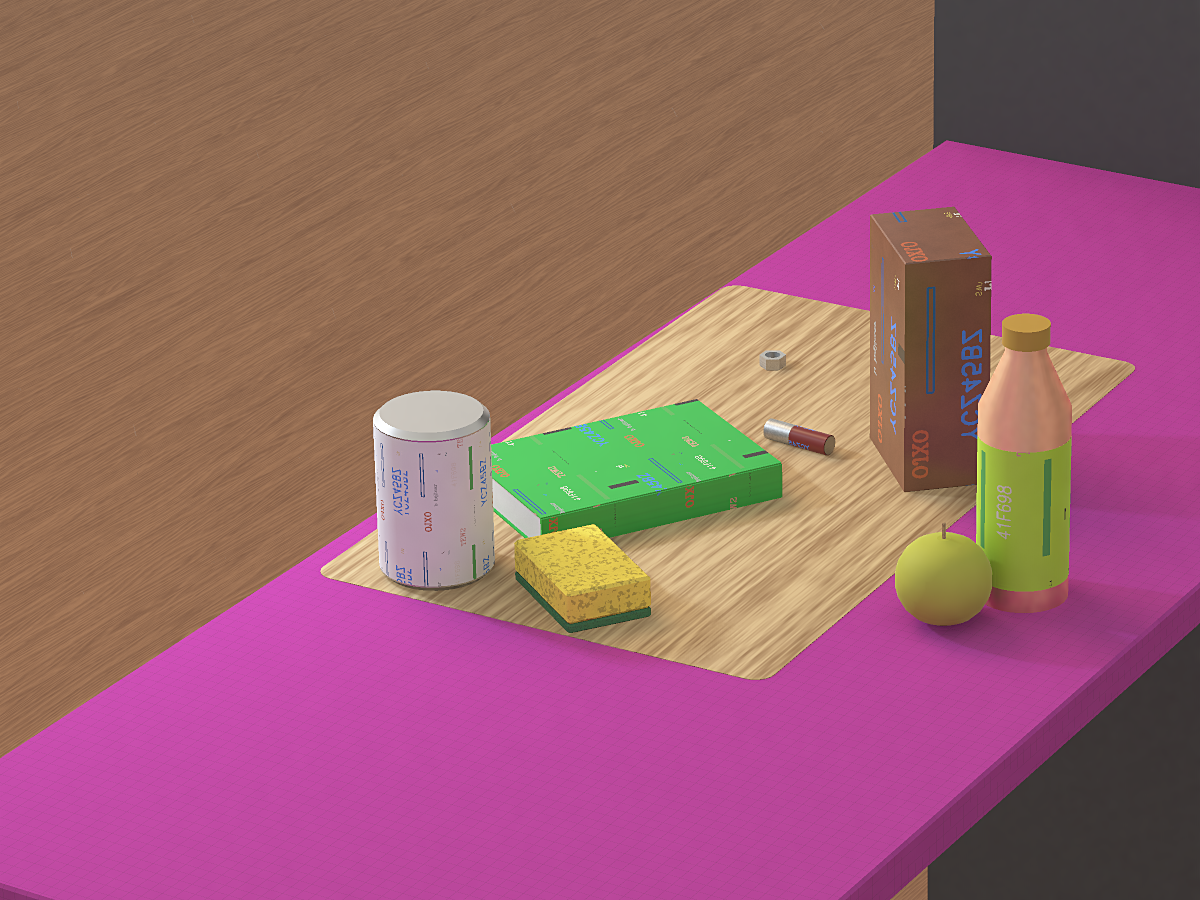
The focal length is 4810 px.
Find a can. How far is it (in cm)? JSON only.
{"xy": [434, 490], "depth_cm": 302.0}
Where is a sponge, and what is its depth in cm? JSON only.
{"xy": [582, 578], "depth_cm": 300.1}
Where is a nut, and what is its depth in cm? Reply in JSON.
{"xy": [772, 360], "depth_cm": 336.1}
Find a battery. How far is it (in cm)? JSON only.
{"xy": [799, 437], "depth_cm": 323.4}
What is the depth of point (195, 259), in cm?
561.3
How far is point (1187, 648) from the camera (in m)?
3.828
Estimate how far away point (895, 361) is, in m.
3.159
